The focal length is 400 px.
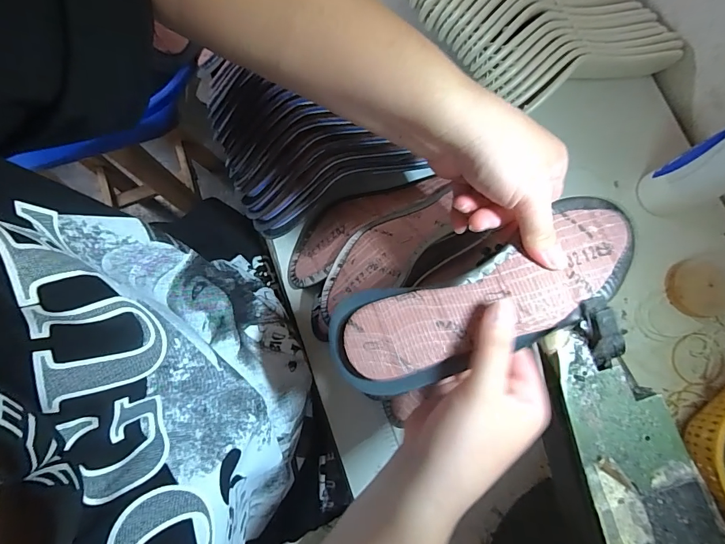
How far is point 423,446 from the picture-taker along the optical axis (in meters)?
0.243

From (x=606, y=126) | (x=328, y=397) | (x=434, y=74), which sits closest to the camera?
(x=434, y=74)

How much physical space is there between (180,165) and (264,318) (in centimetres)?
86.6

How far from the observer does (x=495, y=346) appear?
244 mm

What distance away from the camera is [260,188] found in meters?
0.446

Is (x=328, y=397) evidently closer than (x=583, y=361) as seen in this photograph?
No

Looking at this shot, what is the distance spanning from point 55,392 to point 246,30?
0.681 ft

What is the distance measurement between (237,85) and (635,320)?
1.684 feet

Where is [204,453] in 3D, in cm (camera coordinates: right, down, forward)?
(-8.9, 10.3, 22.7)

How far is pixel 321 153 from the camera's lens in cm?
43.3

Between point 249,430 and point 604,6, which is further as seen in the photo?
point 604,6

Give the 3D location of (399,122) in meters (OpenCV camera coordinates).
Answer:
(0.022, -0.090, 0.240)

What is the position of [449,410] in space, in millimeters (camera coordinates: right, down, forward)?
(53, 84, 243)

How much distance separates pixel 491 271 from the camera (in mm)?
270

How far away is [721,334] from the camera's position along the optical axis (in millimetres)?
436

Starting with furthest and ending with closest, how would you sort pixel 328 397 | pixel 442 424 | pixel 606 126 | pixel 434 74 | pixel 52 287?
pixel 606 126, pixel 328 397, pixel 442 424, pixel 434 74, pixel 52 287

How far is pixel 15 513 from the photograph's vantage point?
5.69 inches

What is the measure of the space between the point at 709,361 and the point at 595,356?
0.280m

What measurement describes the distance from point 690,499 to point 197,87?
1538 millimetres

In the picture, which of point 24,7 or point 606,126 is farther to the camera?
point 606,126

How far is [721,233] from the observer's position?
458mm

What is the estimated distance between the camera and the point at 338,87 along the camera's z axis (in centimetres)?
23.3

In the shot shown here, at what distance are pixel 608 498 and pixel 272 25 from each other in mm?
343
